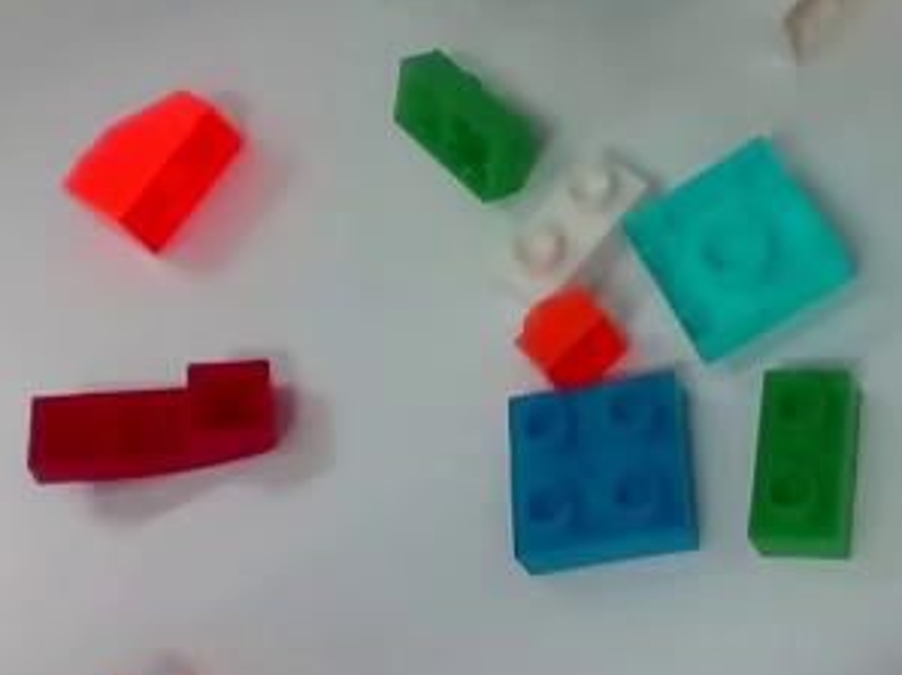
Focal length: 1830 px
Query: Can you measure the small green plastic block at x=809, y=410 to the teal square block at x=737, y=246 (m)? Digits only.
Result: 0.036
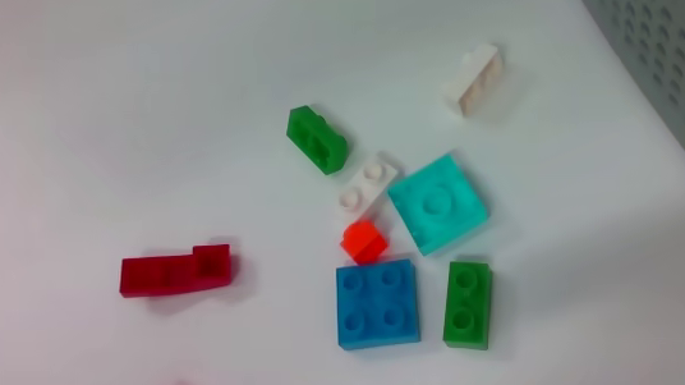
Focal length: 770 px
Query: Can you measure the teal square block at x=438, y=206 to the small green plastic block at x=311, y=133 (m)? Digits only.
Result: 0.069
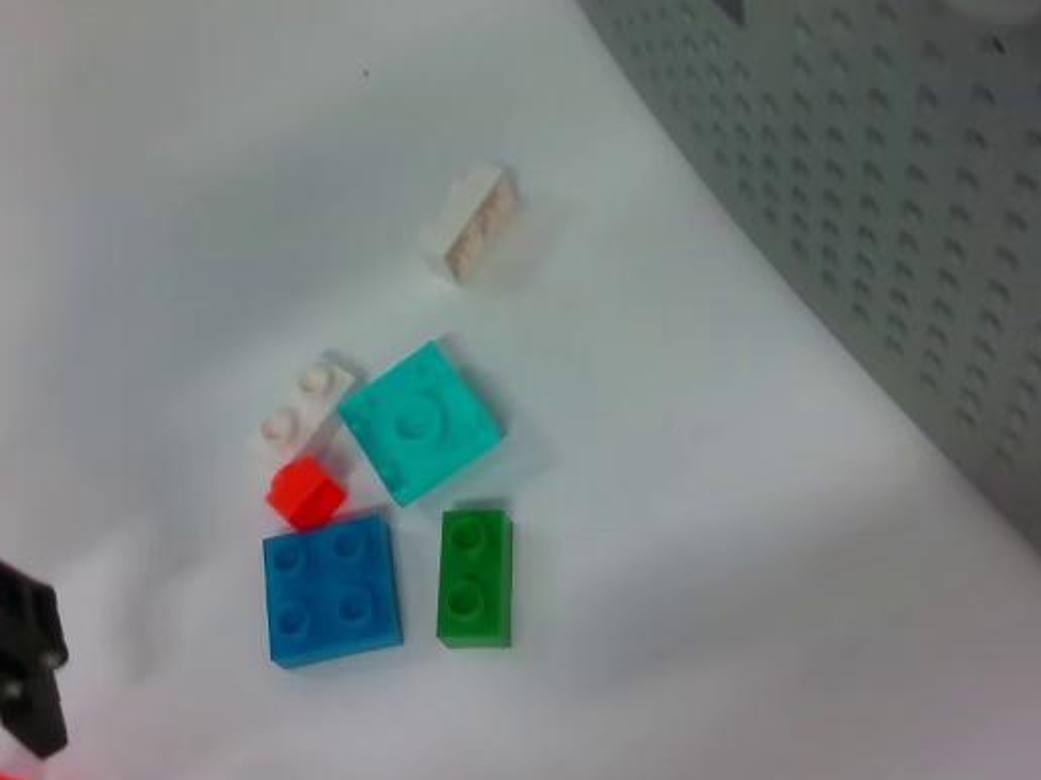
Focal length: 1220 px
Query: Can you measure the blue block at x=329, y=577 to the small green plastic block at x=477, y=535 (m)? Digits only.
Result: 0.038
